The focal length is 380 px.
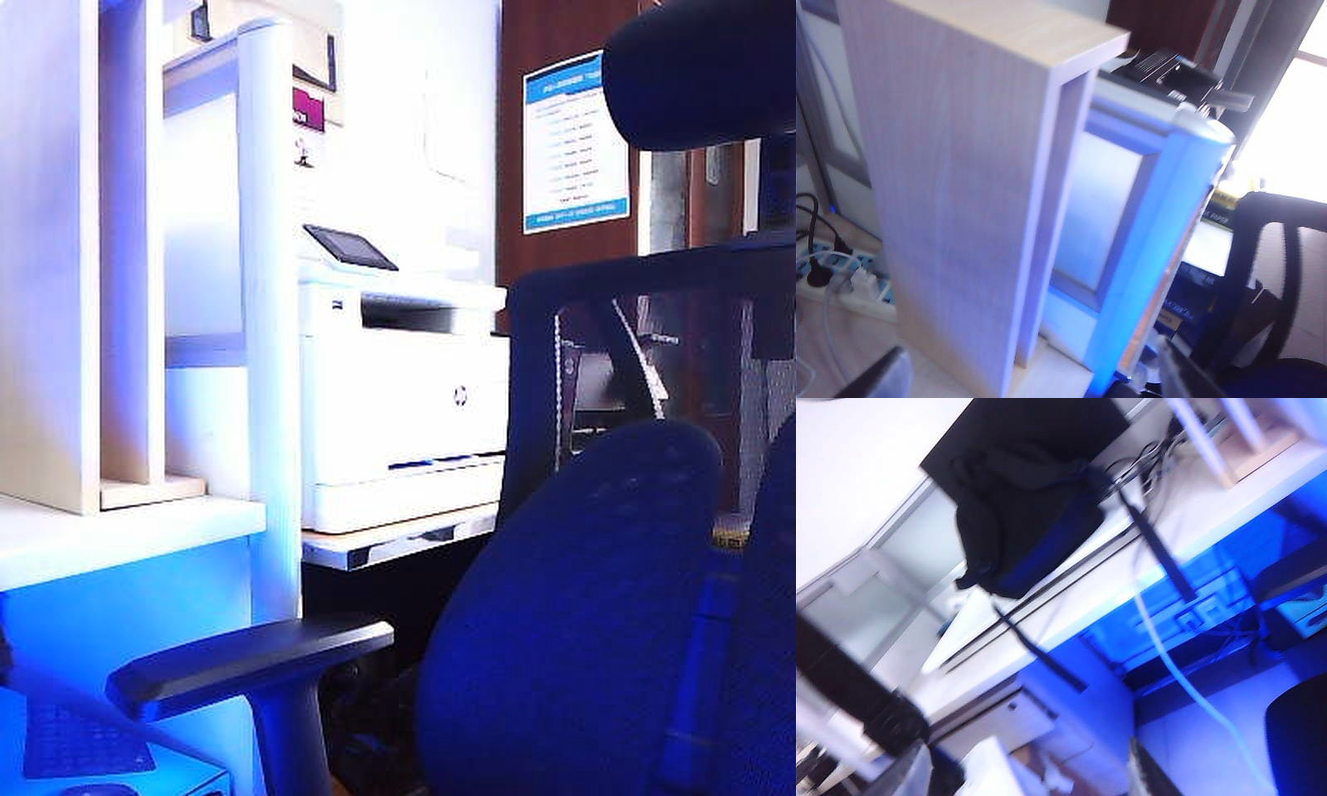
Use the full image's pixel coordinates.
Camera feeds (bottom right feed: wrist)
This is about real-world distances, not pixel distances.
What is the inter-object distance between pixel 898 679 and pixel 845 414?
861mm

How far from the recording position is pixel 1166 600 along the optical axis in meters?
1.356

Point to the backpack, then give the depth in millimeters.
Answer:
(1024, 507), 813 millimeters

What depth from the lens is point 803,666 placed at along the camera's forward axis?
17.68 inches

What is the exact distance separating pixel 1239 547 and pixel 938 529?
3.352ft

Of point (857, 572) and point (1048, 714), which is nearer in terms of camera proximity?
point (1048, 714)

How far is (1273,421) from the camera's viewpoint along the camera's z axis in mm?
661

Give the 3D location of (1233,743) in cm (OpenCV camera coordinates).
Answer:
(48.1, 42.4, 108.9)

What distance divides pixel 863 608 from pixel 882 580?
0.525 ft

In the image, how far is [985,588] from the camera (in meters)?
0.870

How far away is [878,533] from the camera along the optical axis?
139.4cm

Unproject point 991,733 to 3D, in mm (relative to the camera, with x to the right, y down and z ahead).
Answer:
(-205, 380, 1039)

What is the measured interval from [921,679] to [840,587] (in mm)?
450

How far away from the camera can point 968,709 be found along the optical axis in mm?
1007

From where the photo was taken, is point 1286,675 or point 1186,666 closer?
point 1286,675

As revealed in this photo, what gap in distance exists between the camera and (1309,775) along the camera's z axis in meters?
0.490

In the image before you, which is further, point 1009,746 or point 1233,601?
point 1233,601

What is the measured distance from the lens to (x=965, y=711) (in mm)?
1011
